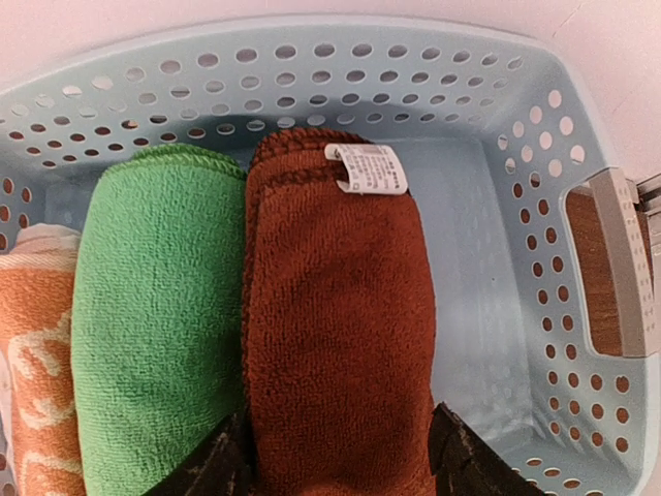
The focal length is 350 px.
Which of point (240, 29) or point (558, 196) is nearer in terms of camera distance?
point (240, 29)

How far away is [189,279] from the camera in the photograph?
0.10 meters

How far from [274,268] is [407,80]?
0.340ft

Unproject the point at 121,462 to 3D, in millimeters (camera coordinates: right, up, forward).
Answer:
(-66, -66, 79)

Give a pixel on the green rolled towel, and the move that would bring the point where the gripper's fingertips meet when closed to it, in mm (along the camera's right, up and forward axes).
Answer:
(156, 320), offset (-55, 32, 2)

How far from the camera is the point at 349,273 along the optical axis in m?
0.10

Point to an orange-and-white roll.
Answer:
[36,351]

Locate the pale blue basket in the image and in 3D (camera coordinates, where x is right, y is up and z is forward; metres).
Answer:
(496,237), at (0.091, 0.005, 0.184)

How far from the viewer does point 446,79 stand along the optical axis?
0.14m

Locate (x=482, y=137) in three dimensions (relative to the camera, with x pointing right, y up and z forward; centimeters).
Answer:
(8.8, 6.5, 19.1)

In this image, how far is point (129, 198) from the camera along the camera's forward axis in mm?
102

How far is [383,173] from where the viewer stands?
0.11m

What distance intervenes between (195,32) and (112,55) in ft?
0.11

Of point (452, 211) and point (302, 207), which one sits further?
point (452, 211)

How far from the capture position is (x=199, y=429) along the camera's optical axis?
9.0 centimetres

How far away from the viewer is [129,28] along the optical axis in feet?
0.40

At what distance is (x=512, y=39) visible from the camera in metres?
0.12

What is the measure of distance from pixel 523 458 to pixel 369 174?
0.17 metres

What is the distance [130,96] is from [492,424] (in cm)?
23.7

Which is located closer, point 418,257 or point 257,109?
point 418,257
